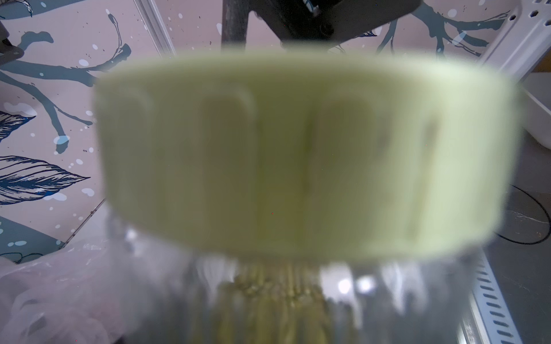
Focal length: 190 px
Of the point at (480, 261) and the point at (81, 254), nearest the camera position is the point at (81, 254).
The point at (97, 287) appears at a camera distance of 6.2 inches.
Measured from the camera, the point at (141, 17) is 23.7 inches away.
The point at (302, 312) has a depth from the camera of 3.8 inches.
Between the point at (487, 267) and the point at (97, 58), the one more in the foreground is the point at (487, 267).
The distance of the point at (480, 261) from the point at (97, 287) is about 21.1 inches.
